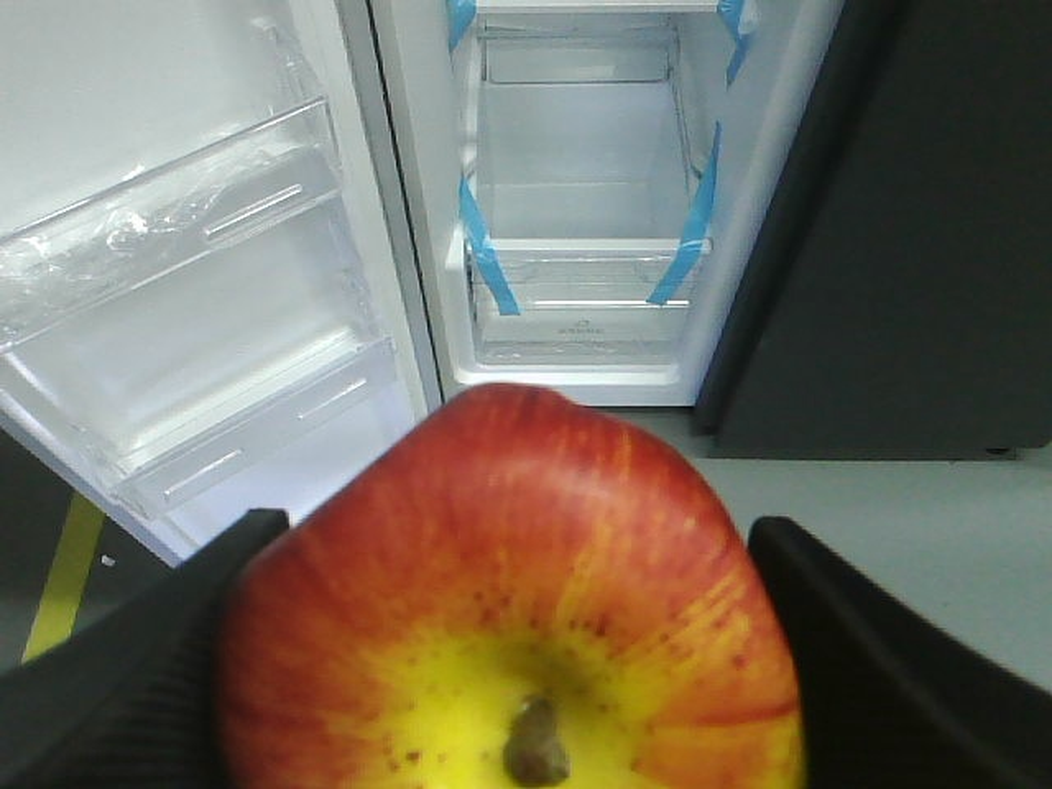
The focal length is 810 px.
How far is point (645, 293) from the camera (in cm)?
102.9
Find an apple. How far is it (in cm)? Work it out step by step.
Pixel: (510, 558)
Edges: (240, 586), (761, 586)
Apparent size = 761 - 240 = 521 px
True size: about 5.8 cm
Depth = focal length * true size / apparent size = 810 * 5.8 / 521 = 9.0 cm
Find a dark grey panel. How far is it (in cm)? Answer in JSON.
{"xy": [922, 229], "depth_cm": 76.6}
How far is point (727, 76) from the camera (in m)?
0.888
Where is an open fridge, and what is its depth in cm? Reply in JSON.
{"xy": [576, 199], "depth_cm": 129.8}
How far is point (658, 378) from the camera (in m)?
1.173
